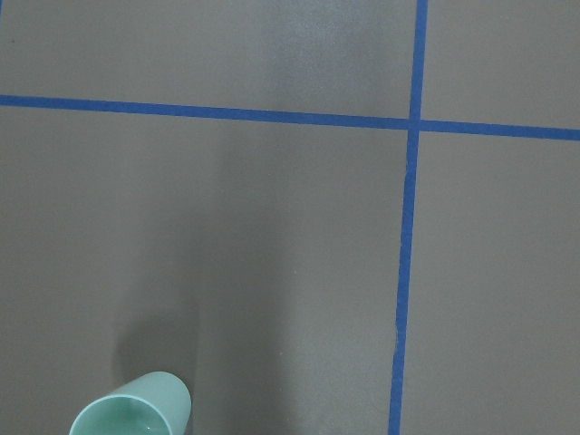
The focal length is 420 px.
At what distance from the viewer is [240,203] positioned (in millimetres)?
381

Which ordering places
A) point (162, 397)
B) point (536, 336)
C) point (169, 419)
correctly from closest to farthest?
point (169, 419), point (162, 397), point (536, 336)

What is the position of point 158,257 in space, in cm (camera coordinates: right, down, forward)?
(-12.1, 3.8, 38.2)

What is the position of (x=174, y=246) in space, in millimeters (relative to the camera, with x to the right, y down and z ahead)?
(-106, 27, 382)

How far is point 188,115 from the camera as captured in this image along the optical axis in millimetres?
386

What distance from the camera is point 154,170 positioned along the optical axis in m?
0.39

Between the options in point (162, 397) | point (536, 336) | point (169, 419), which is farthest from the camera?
point (536, 336)

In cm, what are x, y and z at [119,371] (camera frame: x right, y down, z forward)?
(-15.5, 14.1, 37.9)

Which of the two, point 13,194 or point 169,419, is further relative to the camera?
point 13,194

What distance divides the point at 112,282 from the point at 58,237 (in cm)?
6.6

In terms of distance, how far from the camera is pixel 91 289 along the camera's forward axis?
383 mm

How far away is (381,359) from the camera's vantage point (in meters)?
0.37

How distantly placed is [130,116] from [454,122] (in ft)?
0.97

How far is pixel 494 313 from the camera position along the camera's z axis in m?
0.37

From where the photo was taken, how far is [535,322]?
36.8cm

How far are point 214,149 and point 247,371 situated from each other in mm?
203

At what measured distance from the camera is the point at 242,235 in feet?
1.25

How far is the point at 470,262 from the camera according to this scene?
372mm

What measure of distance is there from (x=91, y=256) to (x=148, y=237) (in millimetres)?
55

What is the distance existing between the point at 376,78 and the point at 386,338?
235 millimetres

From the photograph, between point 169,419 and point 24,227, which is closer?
point 169,419

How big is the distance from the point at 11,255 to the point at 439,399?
0.41m
